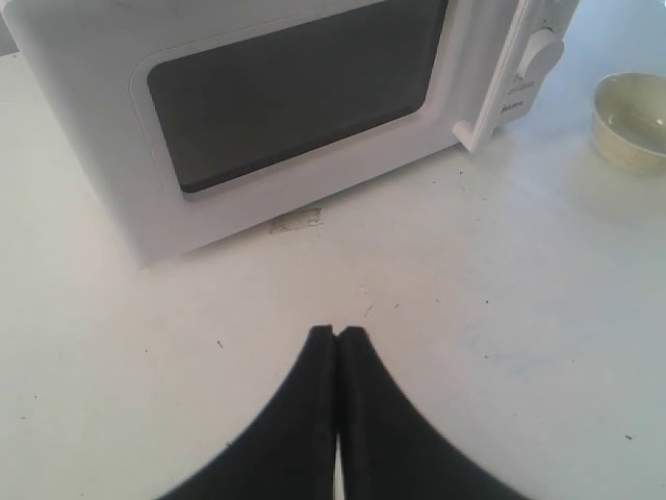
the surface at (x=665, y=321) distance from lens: 43 cm
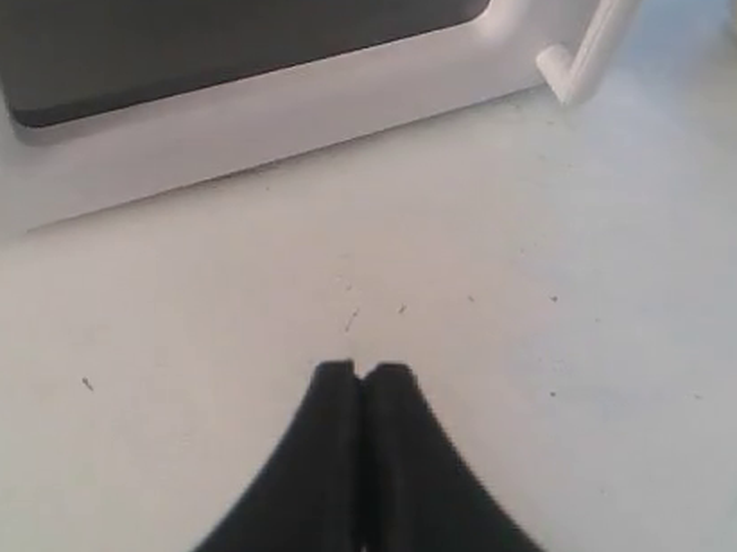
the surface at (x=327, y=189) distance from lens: 47 cm
